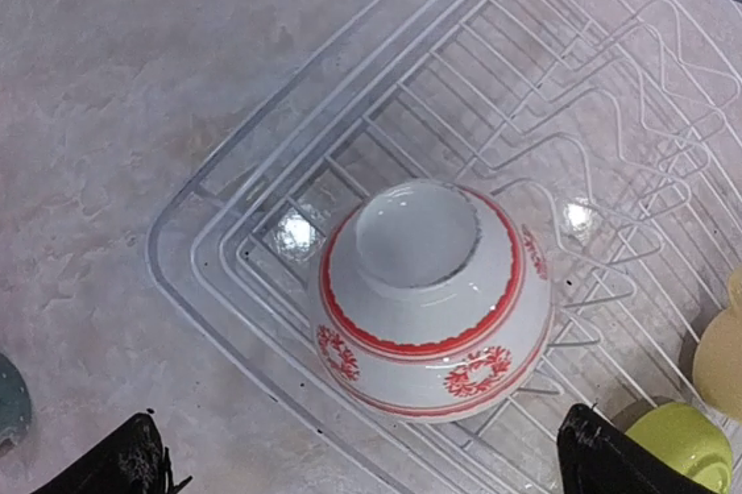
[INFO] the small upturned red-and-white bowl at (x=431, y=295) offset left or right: right: 26 millimetres
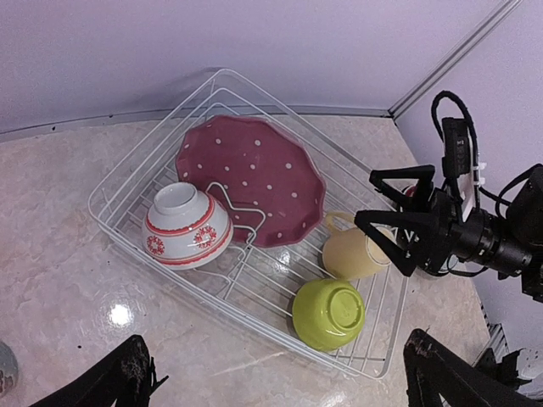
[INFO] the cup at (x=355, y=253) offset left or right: right: 115 millimetres
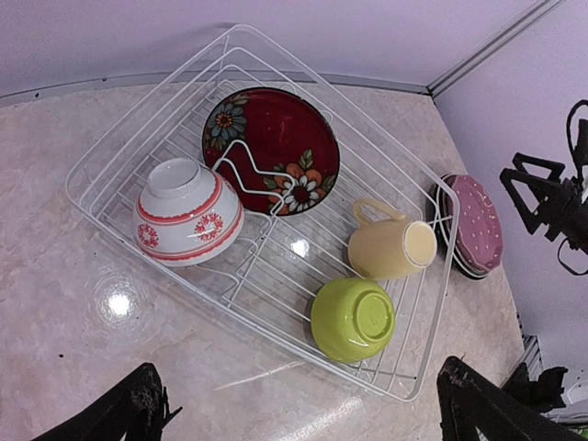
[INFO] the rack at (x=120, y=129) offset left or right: left: 222 millimetres
